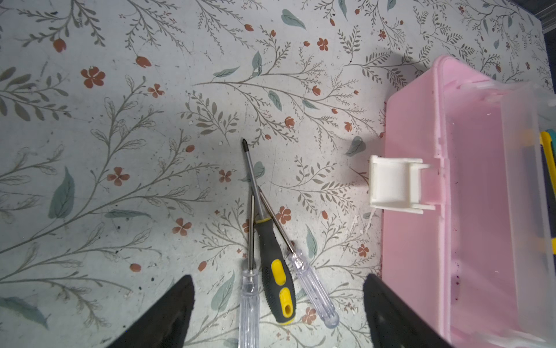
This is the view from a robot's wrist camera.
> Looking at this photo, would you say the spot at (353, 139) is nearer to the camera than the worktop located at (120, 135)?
No
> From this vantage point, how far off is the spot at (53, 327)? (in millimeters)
About 135 mm.
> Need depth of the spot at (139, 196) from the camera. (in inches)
Close to 6.3 in.
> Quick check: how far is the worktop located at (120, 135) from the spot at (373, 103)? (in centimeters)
Roughly 28.1 cm.
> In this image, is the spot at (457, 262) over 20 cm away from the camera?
Yes
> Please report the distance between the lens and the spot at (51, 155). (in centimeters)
Roughly 14.6 cm from the viewpoint.
